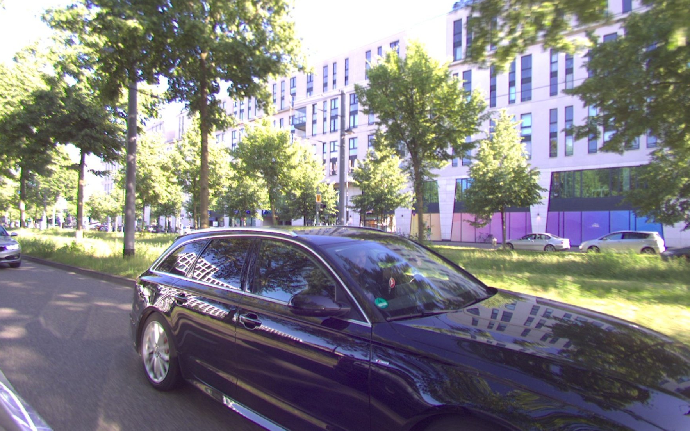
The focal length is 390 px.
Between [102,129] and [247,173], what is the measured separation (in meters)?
11.8

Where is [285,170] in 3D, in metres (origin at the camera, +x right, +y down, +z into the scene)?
(-3.98, -2.90, 25.94)

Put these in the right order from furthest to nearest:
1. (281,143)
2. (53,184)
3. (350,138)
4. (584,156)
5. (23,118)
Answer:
1. (53,184)
2. (350,138)
3. (584,156)
4. (281,143)
5. (23,118)

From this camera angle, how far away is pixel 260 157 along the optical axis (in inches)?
932

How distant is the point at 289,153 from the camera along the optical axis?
25.1 m

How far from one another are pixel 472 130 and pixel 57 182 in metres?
59.9

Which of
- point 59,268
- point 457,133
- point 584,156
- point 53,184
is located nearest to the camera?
point 59,268

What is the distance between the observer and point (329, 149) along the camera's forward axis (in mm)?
53011

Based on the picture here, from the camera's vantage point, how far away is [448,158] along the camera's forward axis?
18975 mm

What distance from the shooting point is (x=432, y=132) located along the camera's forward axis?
58.6 feet

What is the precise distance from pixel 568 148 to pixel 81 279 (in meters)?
39.7

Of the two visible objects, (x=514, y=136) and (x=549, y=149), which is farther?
(x=549, y=149)

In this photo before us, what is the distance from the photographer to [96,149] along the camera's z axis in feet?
46.8

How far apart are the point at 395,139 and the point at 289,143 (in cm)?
751

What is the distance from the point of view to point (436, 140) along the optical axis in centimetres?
1810

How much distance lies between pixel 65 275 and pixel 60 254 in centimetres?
382

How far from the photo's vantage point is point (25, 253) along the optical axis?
16.1 metres

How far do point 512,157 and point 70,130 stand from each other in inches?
976

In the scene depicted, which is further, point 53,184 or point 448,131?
point 53,184

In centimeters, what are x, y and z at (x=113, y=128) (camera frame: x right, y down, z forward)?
(-903, -332, 1496)

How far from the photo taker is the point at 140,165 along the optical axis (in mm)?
37155

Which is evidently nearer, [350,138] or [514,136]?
[514,136]

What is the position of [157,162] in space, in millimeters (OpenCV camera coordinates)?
(-18357, -5037, 37690)
